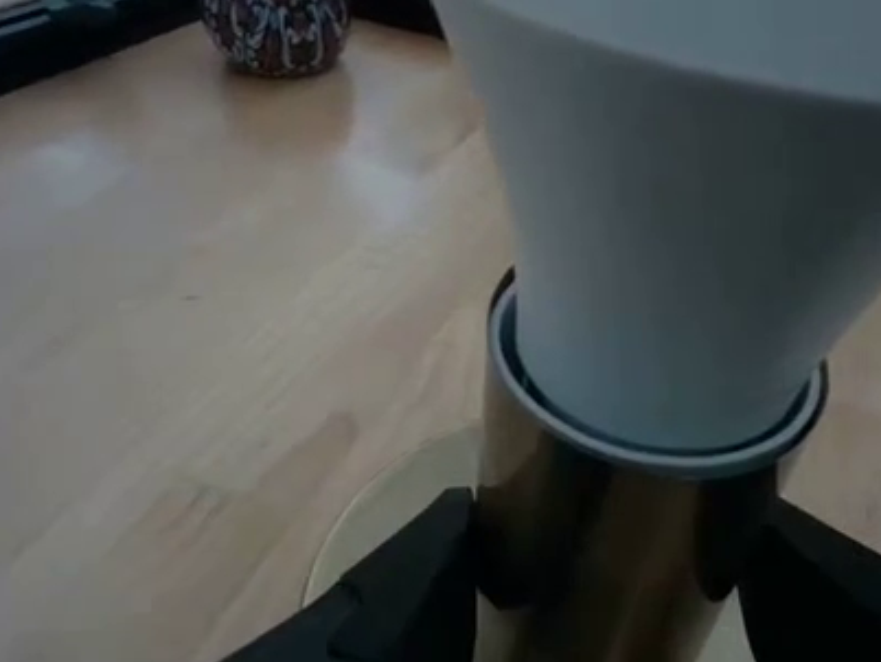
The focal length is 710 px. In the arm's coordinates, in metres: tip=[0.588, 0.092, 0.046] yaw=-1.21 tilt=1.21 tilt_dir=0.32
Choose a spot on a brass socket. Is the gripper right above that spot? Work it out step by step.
Brass socket: pixel (616, 544)
Where the gripper would land: (581, 613)
Offset right in the image ≈ -0.005 m (as if seen from straight overhead; perspective puts the point's pixel right of the landing spot)
Offset up in the image ≈ -0.022 m (as if seen from straight overhead; perspective puts the point's pixel above the landing spot)
Image right, in the arm's axes = (cos(yaw), sin(yaw)) = (cos(-1.21), sin(-1.21)) = (0.353, -0.936)
Image up, in the arm's axes = (-sin(yaw), cos(yaw)) = (0.936, 0.353)
Move = offset right × image right + offset up × image up = -0.005 × (0.353, -0.936) + (-0.022) × (0.936, 0.353) = (-0.022, -0.003) m
Goal = tip + move = (0.588, 0.092) + (-0.022, -0.003) = (0.566, 0.089) m
Length of the move = √((-0.022)² + (-0.003)²) = 0.022 m
Lined up (within 0.02 m)? 0.022 ≥ 0.02, so no
